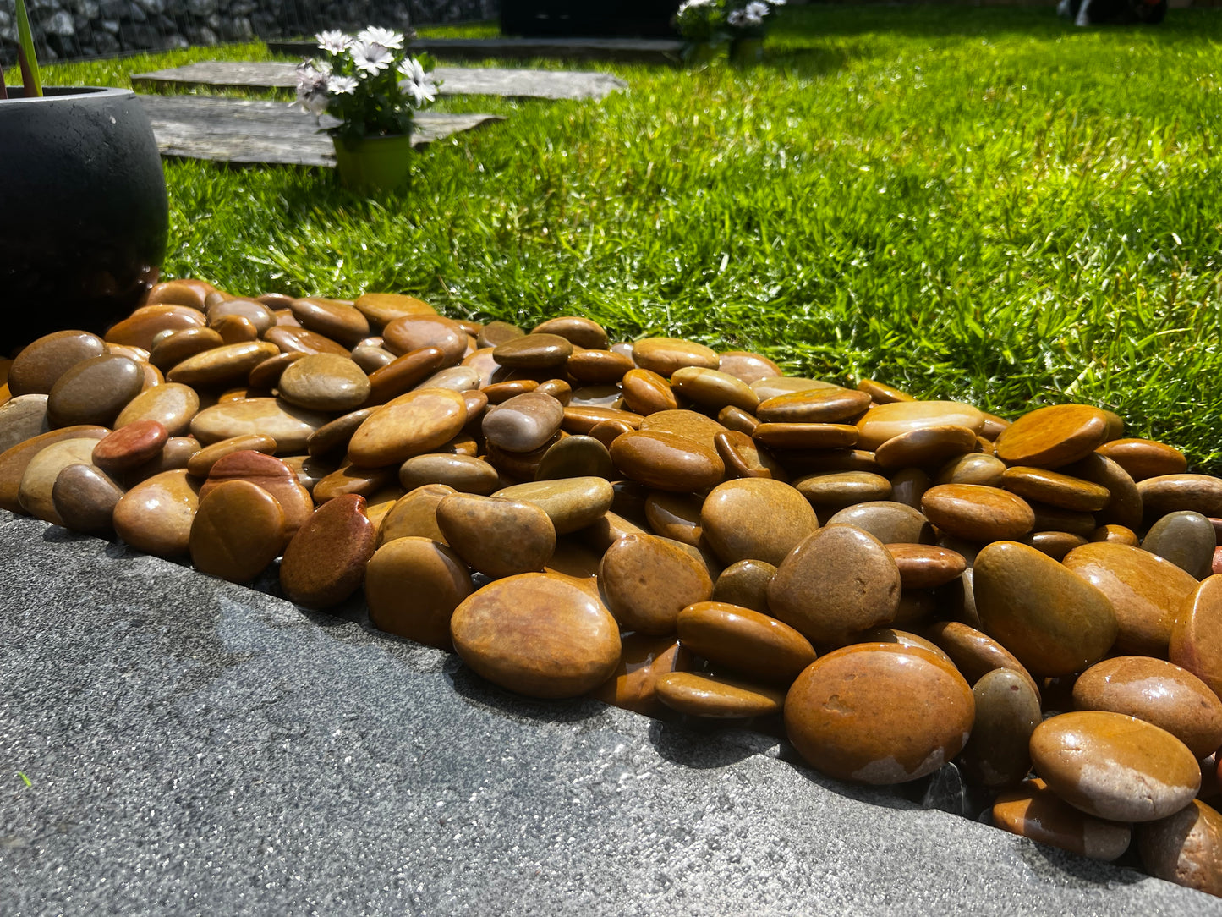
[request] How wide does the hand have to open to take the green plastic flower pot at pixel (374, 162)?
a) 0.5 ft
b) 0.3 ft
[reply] b
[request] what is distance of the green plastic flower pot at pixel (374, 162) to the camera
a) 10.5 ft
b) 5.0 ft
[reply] b
